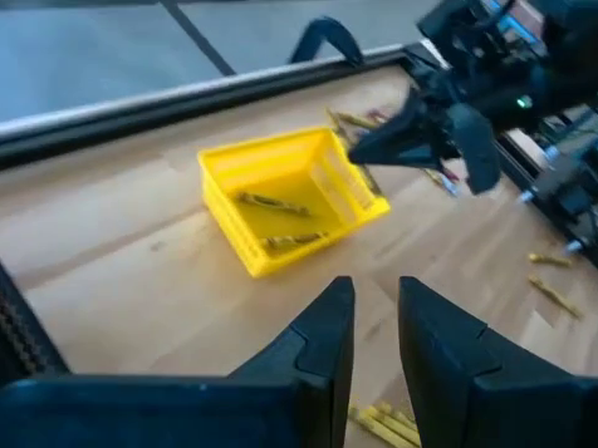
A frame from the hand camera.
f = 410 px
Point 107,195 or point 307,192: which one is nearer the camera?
point 107,195
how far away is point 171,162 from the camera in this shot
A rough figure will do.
0.39 m
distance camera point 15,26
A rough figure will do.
1.55 m
